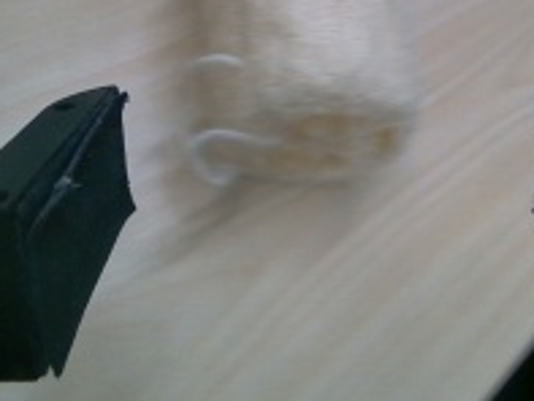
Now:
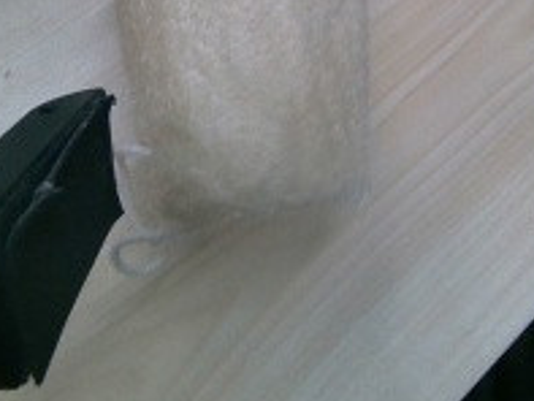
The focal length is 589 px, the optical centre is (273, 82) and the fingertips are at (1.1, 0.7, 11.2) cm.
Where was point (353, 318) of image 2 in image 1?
[377, 303]
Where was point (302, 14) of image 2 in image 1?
out of view
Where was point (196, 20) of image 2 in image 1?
out of view
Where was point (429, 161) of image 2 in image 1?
[437, 171]
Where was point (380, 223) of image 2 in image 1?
[399, 218]
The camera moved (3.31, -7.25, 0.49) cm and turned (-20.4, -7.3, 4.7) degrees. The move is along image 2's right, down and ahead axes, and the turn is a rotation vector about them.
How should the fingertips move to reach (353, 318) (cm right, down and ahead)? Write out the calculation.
Match in image 1: (377, 303)
Lens distortion: small
Without the rotation = (377, 303) rotated by (20.4, 7.3, -4.7) degrees = (457, 75)
Parallax in y = 75 − 318 = -243 px
Pixels from centre = 75 − 82 = -7 px
Depth = (focal length × move down − pixels from centre × move ahead) / parallax = (589 × (-7.25) − (-7) × 0.49) / (-243) = (-4270.25 − (-3.43)) / (-243) = -4266.82 / (-243) = 17.6 cm
Right of the camera = (x − centre x) × depth / focal length = (353 − 273) × 17.6 / 589 = 2.4 cm
Down from the camera = (y − centre y) × depth / focal length = (318 − 82) × 17.6 / 589 = 7.1 cm
From the fingertips = (right, down, depth) − fingertips = (2.4, 7.1, 17.6) − (1.1, 0.7, 11.2) = (1.3, 6.4, 6.4) cm
Between the fingers? no
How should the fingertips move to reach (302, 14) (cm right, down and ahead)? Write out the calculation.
Match in image 1: out of view, so can't triangulate
Depth by eye ≈ 12.9 cm
Right of the camera = (x − centre x) × depth / focal length = (302 − 273) × 12.9 / 589 = 0.6 cm
Down from the camera = (y − centre y) × depth / focal length = (14 − 82) × 12.9 / 589 = -1.5 cm
From the fingertips = (right, down, depth) − fingertips = (0.6, -1.5, 12.9) − (1.1, 0.7, 11.2) = (-0.5, -2.2, 1.7) cm
Between the fingers? no
